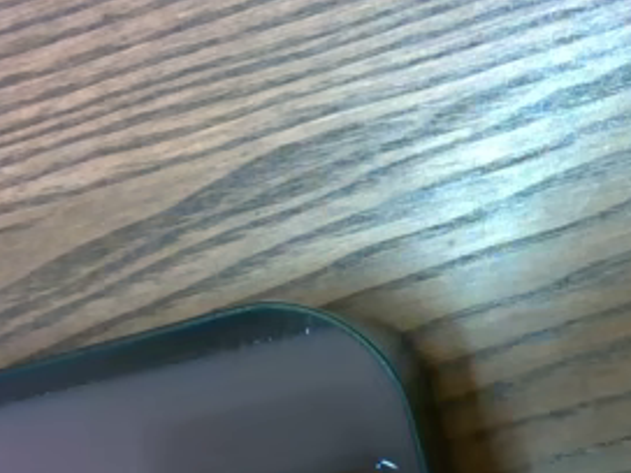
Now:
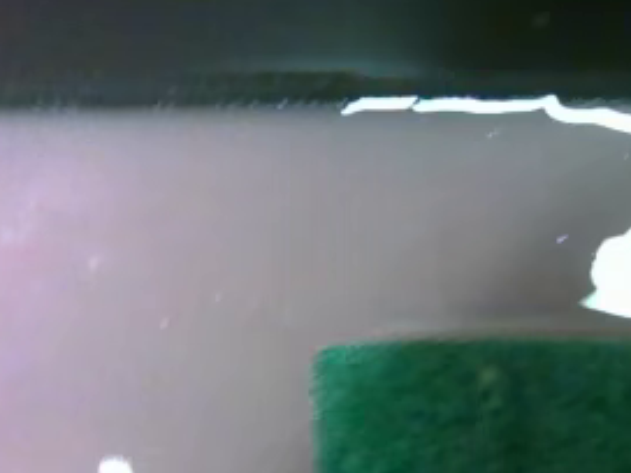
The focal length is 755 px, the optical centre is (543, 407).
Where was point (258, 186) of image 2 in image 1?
[74, 433]
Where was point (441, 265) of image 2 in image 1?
[181, 456]
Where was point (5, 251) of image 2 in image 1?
out of view
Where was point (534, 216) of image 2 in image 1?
[220, 421]
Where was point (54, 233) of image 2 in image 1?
out of view
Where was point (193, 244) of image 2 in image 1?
[52, 469]
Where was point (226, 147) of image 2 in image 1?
[50, 415]
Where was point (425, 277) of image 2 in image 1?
[175, 464]
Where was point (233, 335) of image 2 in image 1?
out of view
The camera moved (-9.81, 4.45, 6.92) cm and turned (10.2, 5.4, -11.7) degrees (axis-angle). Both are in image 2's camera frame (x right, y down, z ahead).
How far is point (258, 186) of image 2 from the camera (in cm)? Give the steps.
Match in image 1: (74, 433)
Lens distortion: small
Corrected for the turn = (74, 433) rotated by (-10.2, -5.4, 11.7) degrees = (-46, 463)
Shift in x = -46 − 258 = -304 px
Pixels from centre = -46 − 543 = -589 px
Depth = (focal length × move right − pixels from centre × move ahead) ÷ shift = (755 × (-9.81) − (-589) × 6.92) ÷ (-304) = (-7406.55 − (-4075.88)) ÷ (-304) = -3330.67 ÷ (-304) = 11.0 cm
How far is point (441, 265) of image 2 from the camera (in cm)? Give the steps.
Match in image 1: (181, 456)
Lens distortion: small
Corrected for the turn = (181, 456) rotated by (-10.2, -5.4, 11.7) degrees = (64, 511)
Shift in x = 64 − 441 = -377 px
Pixels from centre = 64 − 543 = -479 px
Depth = (focal length × move right − pixels from centre × move ahead) ÷ shift = (755 × (-9.81) − (-479) × 6.92) ÷ (-377) = (-7406.55 − (-3314.68)) ÷ (-377) = -4091.87 ÷ (-377) = 10.9 cm
